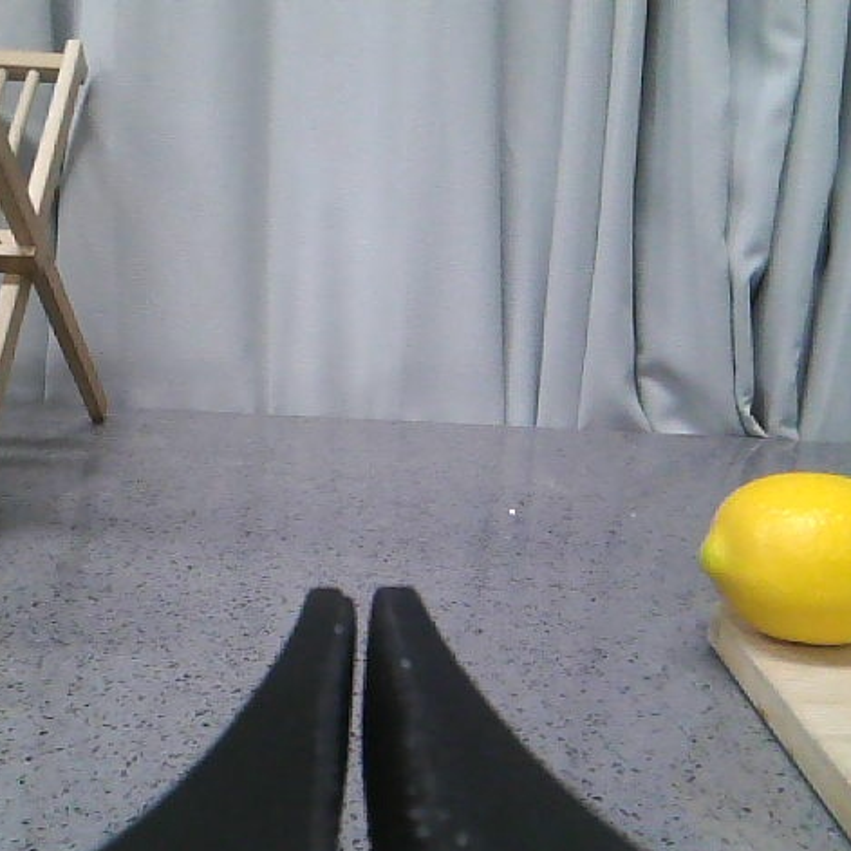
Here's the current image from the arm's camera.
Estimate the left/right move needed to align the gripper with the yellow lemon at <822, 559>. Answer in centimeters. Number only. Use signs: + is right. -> 16.4
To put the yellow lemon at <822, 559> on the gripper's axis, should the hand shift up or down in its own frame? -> down
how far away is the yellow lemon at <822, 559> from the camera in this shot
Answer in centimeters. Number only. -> 31.7
